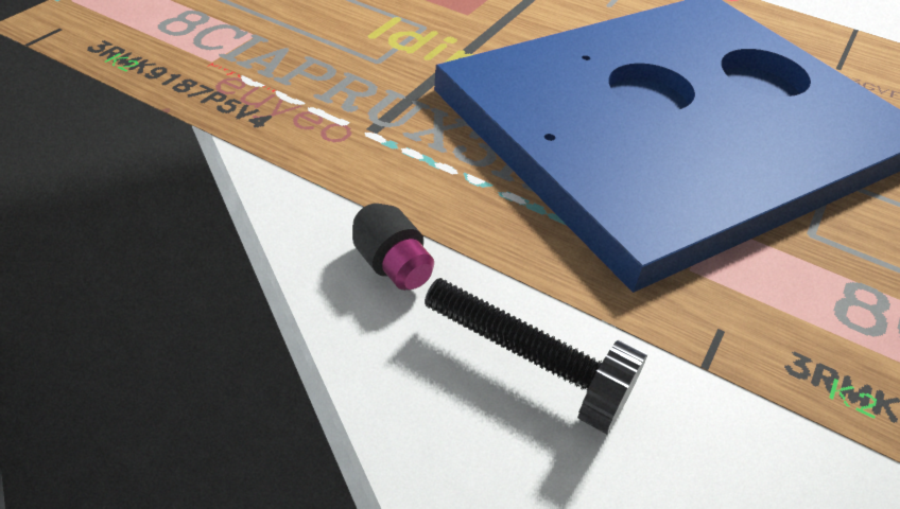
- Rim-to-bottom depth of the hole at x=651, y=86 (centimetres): 0.9 centimetres
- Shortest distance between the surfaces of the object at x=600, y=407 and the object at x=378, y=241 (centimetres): 0.9 centimetres
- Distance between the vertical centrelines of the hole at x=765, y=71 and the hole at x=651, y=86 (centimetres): 6.6 centimetres
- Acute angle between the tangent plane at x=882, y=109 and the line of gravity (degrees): 90 deg
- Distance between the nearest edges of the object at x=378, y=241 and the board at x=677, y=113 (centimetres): 6.4 centimetres
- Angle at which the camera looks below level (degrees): 45 deg
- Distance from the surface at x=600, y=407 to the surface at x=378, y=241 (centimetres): 9.9 centimetres
